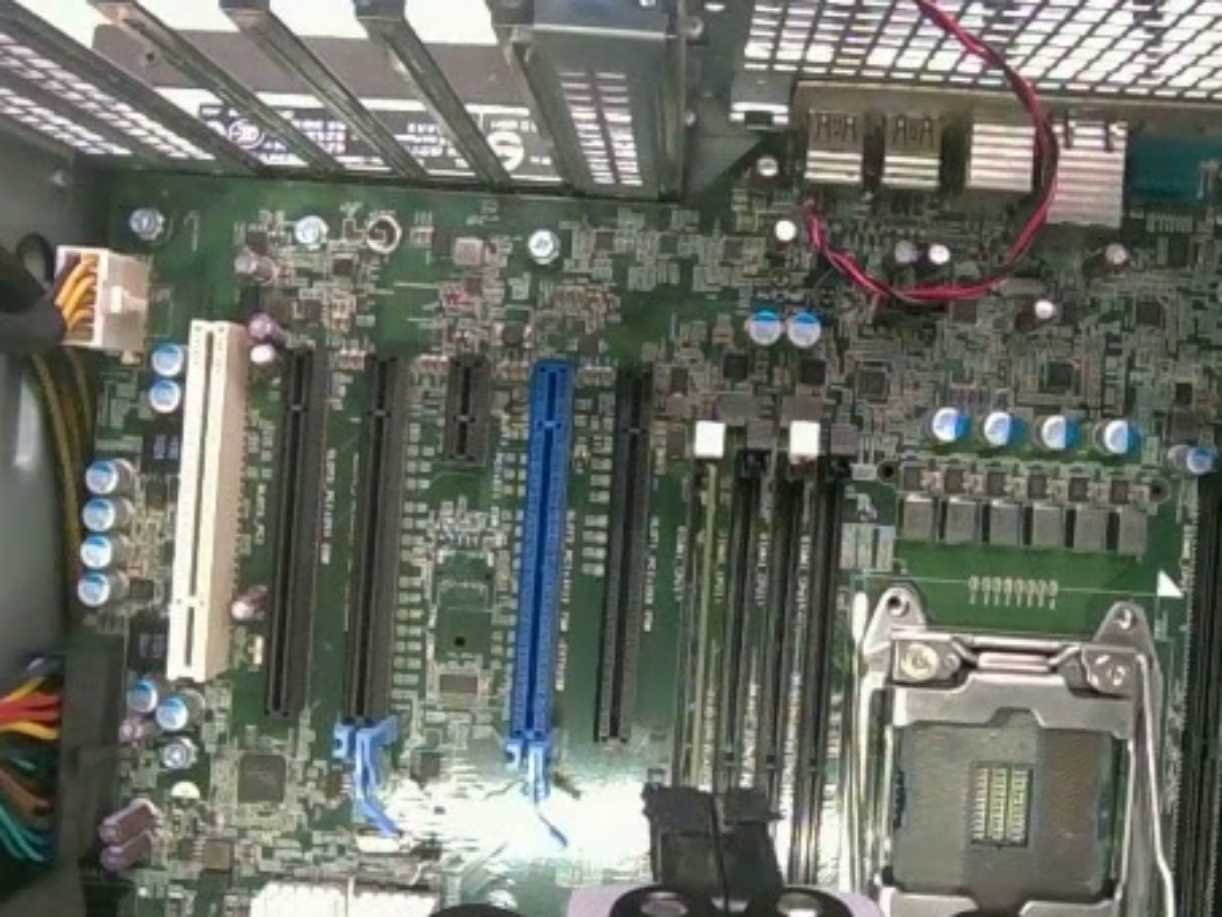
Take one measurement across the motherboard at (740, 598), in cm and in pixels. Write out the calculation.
Physical size: about 27.1 cm
Opposite edges: (101, 604), (1193, 595)
Size in the image = sqrt((1193 - 101)^2 + (604 - 595)^2) = 1092 px
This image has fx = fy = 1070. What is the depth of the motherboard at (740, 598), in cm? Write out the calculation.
Depth = focal length * physical size / size in the image = 1070 * 27.1 / 1092 = 26.6 cm
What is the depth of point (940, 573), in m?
0.261
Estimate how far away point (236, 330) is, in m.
0.256
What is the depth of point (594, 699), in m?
0.262
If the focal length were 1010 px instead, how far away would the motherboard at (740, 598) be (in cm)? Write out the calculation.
Depth = focal length * physical size / size in the image = 1010 * 27.1 / 1092 = 25.1 cm
